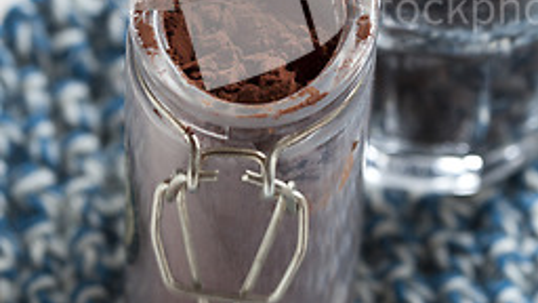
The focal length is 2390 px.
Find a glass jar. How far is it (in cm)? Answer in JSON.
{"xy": [244, 196], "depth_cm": 50.3}
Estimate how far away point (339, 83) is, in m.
0.490
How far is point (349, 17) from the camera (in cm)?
50.0
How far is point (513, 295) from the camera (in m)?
0.584
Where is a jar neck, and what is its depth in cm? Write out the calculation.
Location: (246, 114)
Endpoints: (129, 47), (375, 34)
Size in pixels = √((375 - 129)² + (47 - 34)²) = 246 px
Physical size ≈ 5.1 cm
Depth = focal length × physical size / size in pixels = 2390 × 5.1 / 246 = 49.5 cm
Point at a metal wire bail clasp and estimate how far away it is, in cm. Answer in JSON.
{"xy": [278, 211], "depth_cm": 49.3}
